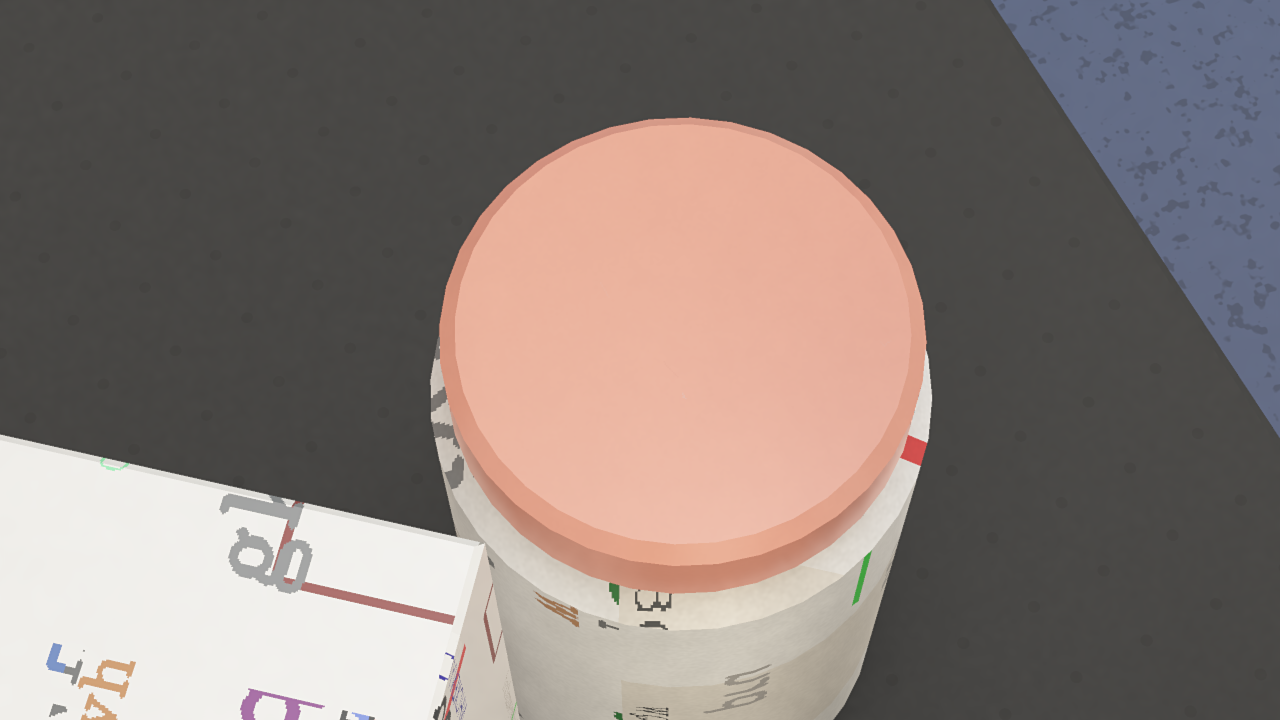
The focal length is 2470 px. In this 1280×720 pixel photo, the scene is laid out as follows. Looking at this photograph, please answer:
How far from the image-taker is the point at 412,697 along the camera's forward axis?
9.12 inches

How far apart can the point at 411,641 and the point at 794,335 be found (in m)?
0.08

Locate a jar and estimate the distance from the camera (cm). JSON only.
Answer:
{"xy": [682, 422], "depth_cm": 29.4}

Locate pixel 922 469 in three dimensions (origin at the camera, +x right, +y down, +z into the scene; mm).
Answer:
(48, 19, 418)

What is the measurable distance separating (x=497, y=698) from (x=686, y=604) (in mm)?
37

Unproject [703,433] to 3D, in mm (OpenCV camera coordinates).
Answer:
(8, 9, 293)

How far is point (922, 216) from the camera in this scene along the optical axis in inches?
17.19

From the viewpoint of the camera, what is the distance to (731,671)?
325 millimetres

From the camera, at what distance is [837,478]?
291 millimetres

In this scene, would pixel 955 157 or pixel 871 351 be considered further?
pixel 955 157

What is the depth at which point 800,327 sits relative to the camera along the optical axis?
0.30 meters

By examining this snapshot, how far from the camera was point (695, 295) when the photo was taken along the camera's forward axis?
0.30m

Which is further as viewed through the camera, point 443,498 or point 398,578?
point 443,498

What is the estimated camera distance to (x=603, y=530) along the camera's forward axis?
289 millimetres

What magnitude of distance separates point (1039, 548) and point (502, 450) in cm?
14.8

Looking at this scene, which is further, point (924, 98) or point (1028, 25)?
point (1028, 25)

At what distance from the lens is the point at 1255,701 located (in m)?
0.40

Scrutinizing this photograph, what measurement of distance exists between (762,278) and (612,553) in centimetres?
3.9
